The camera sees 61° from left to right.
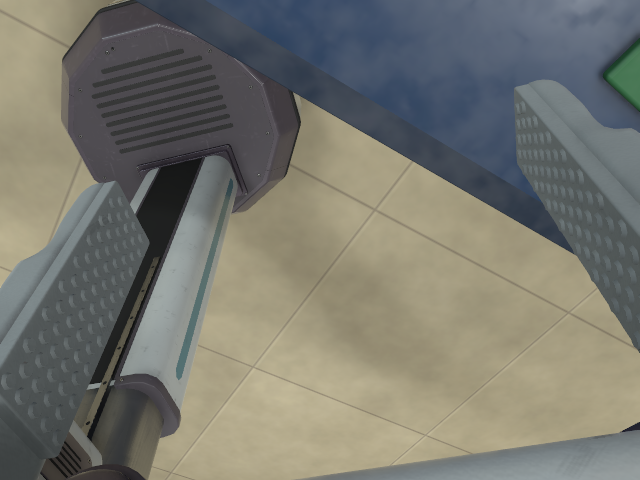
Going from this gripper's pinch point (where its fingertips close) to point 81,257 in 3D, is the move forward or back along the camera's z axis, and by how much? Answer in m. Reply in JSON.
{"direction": "back", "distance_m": 0.024}

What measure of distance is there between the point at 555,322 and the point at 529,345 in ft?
0.427

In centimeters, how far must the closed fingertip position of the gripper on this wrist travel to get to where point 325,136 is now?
135.6

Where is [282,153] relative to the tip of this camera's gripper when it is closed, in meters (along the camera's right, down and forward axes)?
(-0.086, -0.184, 1.118)

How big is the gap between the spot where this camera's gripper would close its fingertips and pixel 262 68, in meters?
0.395

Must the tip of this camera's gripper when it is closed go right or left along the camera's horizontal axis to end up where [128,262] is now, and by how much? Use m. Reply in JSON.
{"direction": "left", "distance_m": 0.049}

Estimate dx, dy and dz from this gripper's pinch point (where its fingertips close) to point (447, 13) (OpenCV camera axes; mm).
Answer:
(115, -184, 336)

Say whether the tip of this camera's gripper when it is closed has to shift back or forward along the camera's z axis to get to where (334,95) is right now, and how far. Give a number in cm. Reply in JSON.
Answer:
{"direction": "forward", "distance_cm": 37.9}

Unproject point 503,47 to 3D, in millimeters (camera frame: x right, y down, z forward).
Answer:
(169, -177, 498)

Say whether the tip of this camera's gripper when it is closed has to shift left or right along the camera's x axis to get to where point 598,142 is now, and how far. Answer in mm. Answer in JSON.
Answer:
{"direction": "right", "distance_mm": 53}

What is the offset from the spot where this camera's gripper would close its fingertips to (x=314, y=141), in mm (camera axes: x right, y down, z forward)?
(-14, -252, 1338)

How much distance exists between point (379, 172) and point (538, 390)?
1.154 metres

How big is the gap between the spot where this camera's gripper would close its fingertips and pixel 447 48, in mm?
405

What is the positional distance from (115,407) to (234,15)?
473 mm

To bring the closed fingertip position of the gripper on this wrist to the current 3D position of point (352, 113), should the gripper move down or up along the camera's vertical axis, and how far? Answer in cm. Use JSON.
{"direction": "up", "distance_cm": 10.7}

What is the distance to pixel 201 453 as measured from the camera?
231.4cm

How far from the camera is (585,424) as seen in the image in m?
2.196

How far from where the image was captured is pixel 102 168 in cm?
125.0

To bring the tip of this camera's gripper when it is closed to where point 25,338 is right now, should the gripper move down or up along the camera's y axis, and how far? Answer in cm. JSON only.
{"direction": "down", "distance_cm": 3.6}

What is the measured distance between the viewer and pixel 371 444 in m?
2.275
